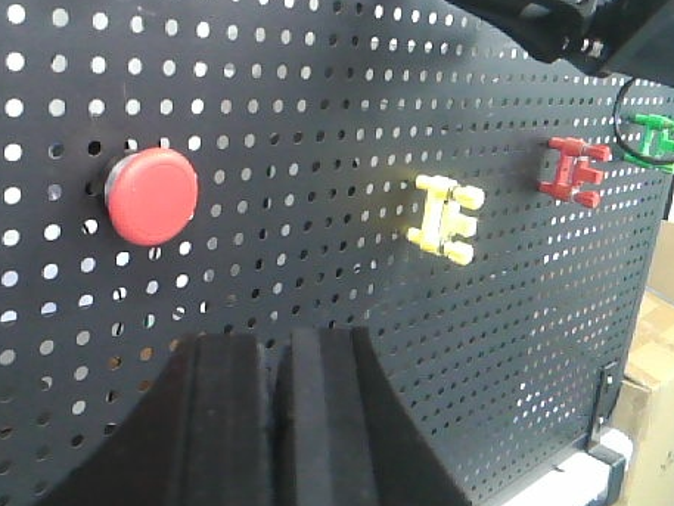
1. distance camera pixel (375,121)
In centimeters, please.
38.8 cm
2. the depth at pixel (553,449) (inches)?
29.2 in
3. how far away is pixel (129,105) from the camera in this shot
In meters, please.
0.273 m
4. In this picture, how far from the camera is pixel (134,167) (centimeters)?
26.3 cm
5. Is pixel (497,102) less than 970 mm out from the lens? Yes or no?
yes
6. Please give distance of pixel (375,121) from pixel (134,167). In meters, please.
0.163 m
